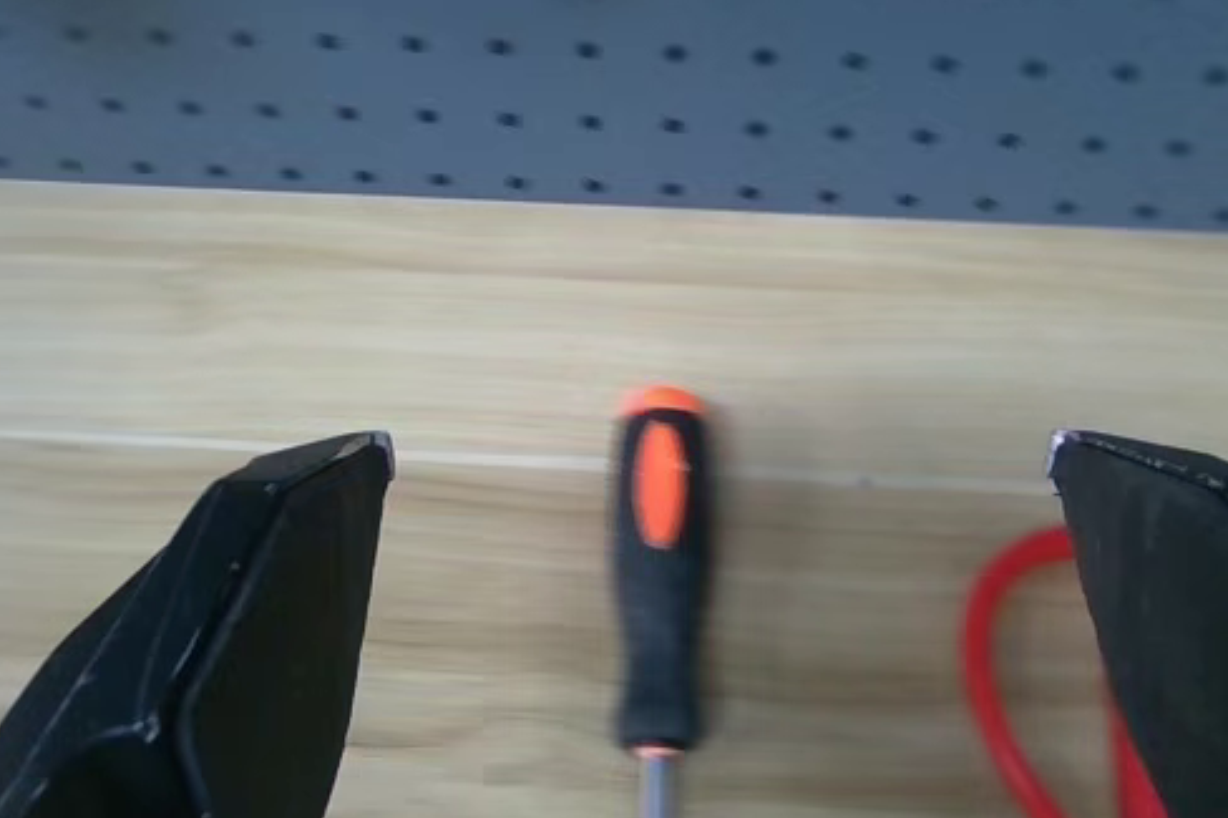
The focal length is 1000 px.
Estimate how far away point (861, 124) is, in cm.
28.4
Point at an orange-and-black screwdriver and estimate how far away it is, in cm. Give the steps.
Location: (663, 449)
Endpoints: (622, 626), (700, 626)
Span in the image = 700 − 622 = 78 px
Physical span ≈ 1.7 cm
Distance = focal length × physical span / span in the image = 1000 × 1.7 / 78 = 21.8 cm
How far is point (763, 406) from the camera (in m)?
0.266
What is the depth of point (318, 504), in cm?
8.4
